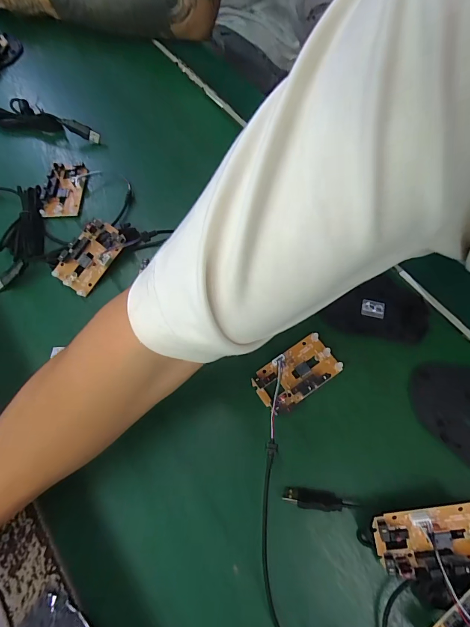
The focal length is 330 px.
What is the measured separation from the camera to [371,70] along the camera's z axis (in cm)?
10.7

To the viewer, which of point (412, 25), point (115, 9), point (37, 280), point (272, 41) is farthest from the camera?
point (272, 41)

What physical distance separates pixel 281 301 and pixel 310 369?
168 millimetres

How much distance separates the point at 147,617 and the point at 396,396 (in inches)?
10.56

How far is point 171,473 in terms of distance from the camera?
296 millimetres

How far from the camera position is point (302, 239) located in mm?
141

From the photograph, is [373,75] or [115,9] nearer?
[373,75]

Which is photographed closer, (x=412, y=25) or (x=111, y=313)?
(x=412, y=25)

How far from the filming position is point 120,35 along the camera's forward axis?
0.520 metres

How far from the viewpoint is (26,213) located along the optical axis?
393mm

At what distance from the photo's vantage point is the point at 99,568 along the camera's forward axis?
0.873 ft

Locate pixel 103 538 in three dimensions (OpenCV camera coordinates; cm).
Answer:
(-10.8, 18.5, 27.3)

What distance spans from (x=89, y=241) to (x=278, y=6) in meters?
0.637

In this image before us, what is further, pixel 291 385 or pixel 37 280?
pixel 37 280

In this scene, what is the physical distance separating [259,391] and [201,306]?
16.8 centimetres

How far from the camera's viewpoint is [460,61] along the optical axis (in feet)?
0.308

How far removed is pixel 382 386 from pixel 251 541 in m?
0.174

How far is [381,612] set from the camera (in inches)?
9.99

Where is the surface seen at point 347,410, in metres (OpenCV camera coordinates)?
(0.104, 0.089, 0.308)

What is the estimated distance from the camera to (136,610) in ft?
0.837

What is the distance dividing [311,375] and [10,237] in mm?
367

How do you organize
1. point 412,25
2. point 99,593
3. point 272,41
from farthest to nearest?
1. point 272,41
2. point 99,593
3. point 412,25

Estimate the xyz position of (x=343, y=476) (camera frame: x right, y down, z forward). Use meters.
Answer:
(0.095, 0.142, 0.291)
